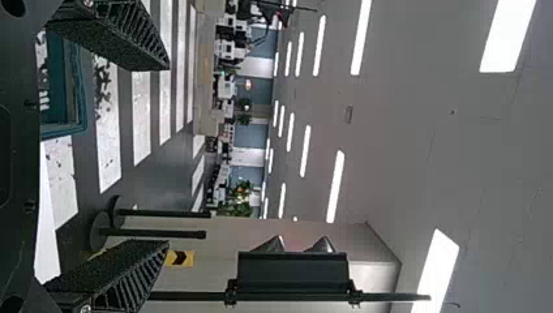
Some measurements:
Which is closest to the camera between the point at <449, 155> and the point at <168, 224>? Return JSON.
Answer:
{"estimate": "point at <449, 155>"}
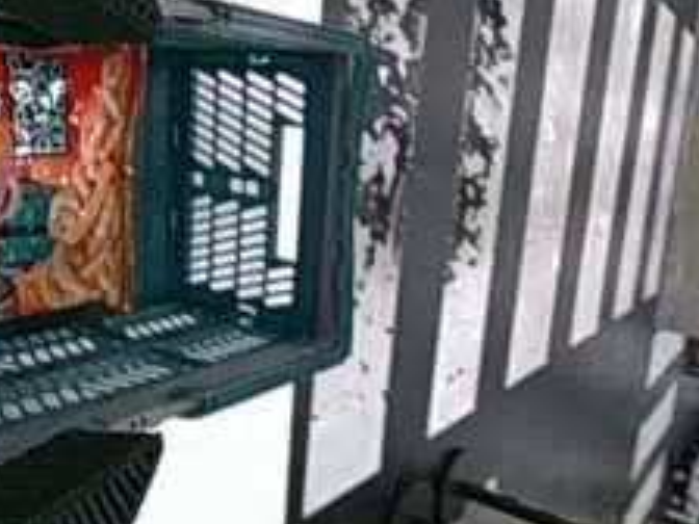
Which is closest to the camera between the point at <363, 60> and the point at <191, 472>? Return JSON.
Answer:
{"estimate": "point at <363, 60>"}
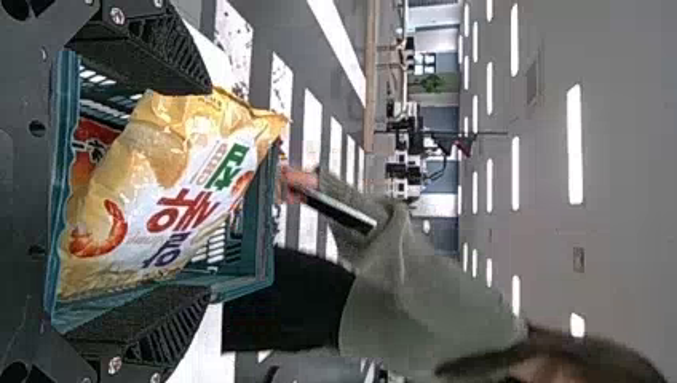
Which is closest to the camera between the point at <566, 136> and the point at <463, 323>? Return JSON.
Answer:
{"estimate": "point at <463, 323>"}
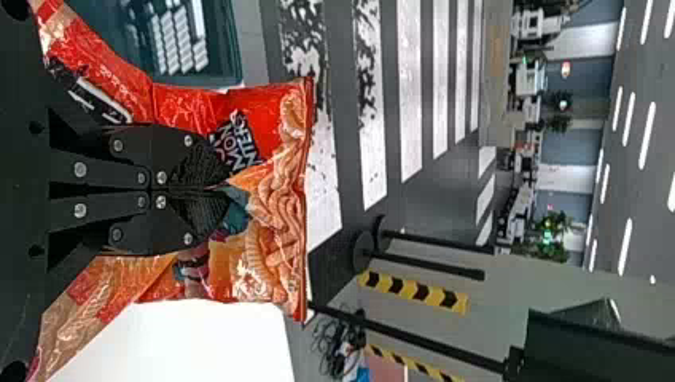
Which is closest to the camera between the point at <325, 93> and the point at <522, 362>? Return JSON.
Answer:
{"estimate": "point at <522, 362>"}
